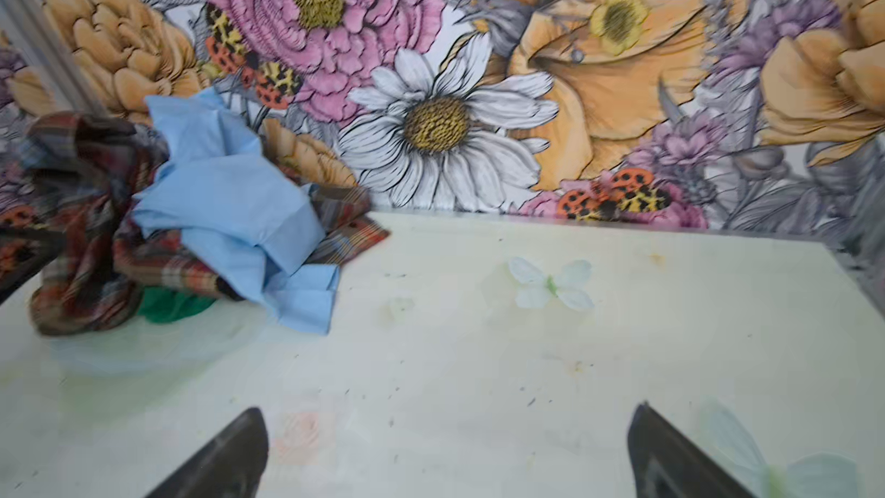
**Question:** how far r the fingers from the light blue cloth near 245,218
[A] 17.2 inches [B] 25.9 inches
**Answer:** A

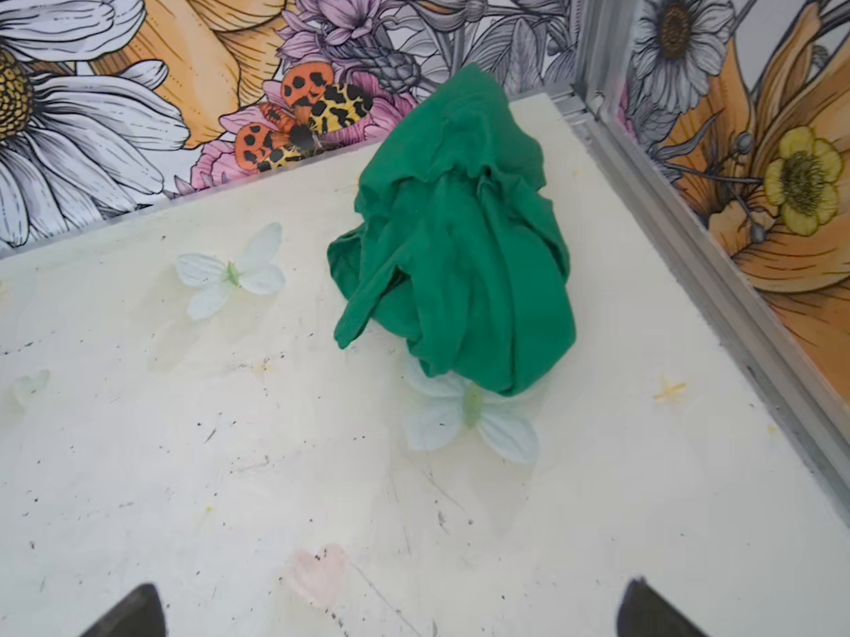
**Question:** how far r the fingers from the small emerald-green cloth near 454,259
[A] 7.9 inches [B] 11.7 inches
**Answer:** A

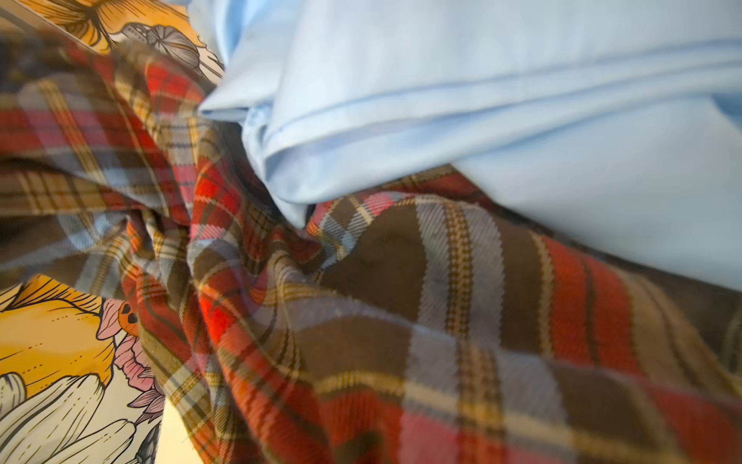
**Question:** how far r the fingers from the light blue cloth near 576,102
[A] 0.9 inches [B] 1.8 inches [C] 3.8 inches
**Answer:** C

